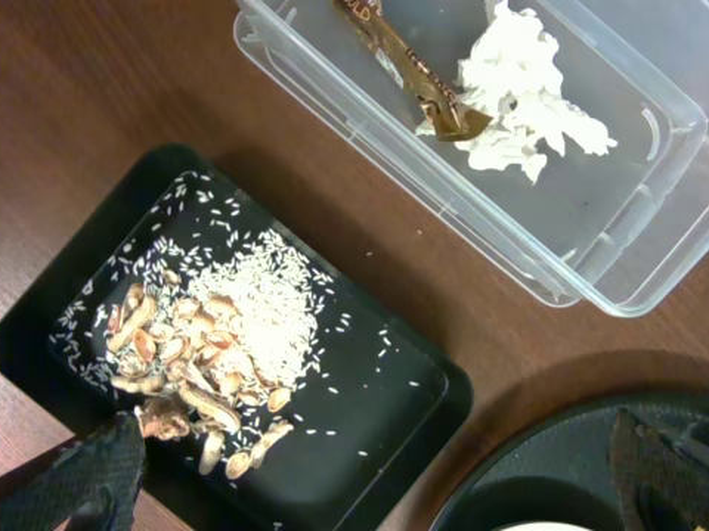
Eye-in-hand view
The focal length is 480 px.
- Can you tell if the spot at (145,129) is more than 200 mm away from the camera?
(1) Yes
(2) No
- (1)
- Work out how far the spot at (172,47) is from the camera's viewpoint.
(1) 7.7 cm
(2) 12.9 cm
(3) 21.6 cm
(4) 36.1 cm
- (4)
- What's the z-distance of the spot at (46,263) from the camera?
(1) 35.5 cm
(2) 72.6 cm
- (1)
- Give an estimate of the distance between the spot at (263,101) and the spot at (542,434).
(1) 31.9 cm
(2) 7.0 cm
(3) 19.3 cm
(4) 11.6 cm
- (1)
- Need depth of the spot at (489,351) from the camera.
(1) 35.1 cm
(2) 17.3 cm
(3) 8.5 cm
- (1)
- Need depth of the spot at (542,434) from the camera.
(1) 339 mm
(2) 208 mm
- (1)
